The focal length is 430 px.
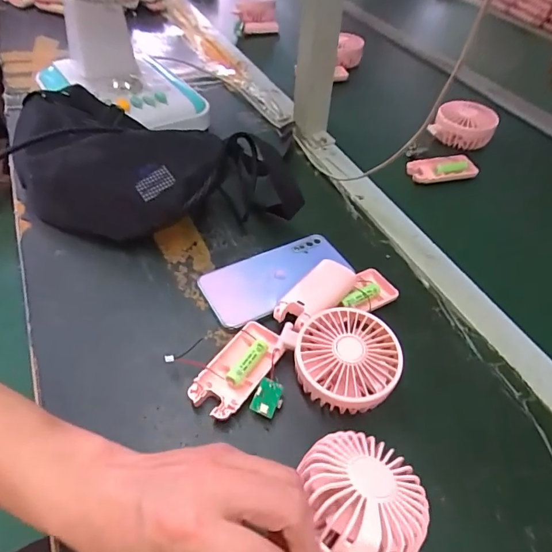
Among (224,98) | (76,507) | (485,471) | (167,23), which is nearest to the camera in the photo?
(76,507)

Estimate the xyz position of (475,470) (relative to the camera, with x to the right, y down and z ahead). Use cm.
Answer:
(15.9, 15.5, 33.9)

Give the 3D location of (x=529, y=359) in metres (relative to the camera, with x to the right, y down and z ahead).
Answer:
(0.242, 0.080, 0.407)

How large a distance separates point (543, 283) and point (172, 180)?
743mm

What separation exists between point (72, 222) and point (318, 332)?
1.021 ft

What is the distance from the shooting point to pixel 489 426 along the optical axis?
0.36 m

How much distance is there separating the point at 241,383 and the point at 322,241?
0.667ft

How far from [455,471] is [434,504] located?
0.107ft

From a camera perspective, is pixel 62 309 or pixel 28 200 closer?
pixel 62 309

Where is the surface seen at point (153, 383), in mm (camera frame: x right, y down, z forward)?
(-106, 93, 368)

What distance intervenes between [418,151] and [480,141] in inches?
3.94

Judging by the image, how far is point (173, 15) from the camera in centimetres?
105.2

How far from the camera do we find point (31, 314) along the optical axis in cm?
40.2

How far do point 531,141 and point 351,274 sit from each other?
617mm

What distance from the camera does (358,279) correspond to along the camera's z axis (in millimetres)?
452

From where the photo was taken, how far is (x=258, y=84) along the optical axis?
777 mm

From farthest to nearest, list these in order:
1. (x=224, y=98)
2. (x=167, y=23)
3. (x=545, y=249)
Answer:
(x=167, y=23) → (x=545, y=249) → (x=224, y=98)

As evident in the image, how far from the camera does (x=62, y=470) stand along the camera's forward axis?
241mm

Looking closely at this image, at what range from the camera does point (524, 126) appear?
0.83 meters

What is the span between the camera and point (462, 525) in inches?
12.37

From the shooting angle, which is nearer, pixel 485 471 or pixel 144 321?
pixel 485 471

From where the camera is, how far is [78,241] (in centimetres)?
48.1

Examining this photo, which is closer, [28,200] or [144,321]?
[144,321]
